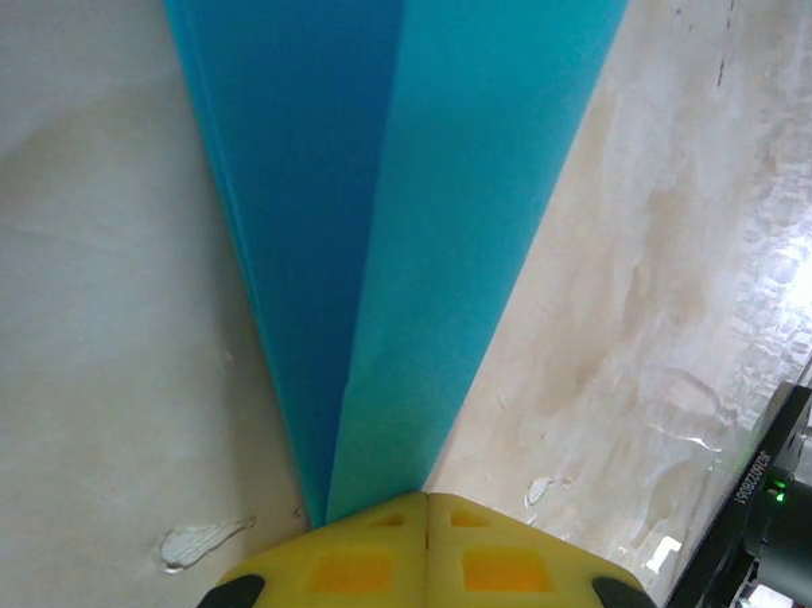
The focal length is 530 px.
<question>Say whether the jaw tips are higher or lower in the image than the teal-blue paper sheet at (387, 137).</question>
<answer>lower</answer>
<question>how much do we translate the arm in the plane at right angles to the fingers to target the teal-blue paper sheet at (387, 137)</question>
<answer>left by 0.2 in, up by 2.5 in</answer>
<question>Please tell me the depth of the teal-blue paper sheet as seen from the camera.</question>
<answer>2.6 in</answer>
